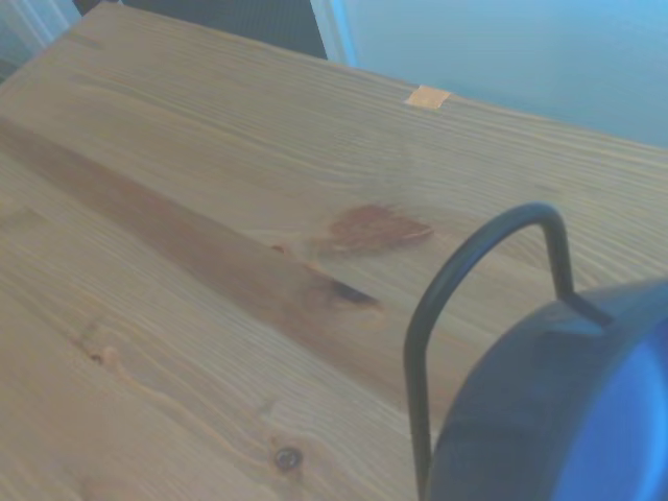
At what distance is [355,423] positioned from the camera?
25.4 centimetres

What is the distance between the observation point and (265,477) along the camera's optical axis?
0.251m

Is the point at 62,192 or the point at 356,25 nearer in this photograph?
the point at 62,192

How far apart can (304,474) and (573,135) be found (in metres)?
0.203

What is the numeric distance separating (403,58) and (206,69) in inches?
14.12

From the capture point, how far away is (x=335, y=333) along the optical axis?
0.921 ft

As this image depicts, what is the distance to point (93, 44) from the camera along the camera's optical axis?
0.485m

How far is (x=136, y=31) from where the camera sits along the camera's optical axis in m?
0.480

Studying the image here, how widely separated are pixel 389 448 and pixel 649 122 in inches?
17.95

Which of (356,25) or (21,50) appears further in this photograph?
(21,50)

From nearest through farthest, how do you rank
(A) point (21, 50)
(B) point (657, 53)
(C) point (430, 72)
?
1. (B) point (657, 53)
2. (C) point (430, 72)
3. (A) point (21, 50)

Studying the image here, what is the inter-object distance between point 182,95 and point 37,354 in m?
0.188

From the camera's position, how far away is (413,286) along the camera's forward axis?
0.285 meters

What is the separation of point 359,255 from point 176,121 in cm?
16.9

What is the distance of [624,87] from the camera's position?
56.0cm

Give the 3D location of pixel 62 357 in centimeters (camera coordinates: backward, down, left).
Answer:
(-31.2, 5.0, 13.0)

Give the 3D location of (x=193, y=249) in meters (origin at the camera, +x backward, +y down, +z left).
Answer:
(-0.333, -0.002, 0.072)

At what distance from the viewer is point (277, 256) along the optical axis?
12.42 inches

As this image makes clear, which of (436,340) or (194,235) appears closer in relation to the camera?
(436,340)

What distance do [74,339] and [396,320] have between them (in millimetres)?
159

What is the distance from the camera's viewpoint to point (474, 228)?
0.296 metres

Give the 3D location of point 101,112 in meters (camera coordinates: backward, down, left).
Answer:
(-0.428, -0.094, 0.152)

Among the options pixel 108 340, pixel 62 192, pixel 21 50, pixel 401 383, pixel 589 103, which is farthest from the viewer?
pixel 21 50
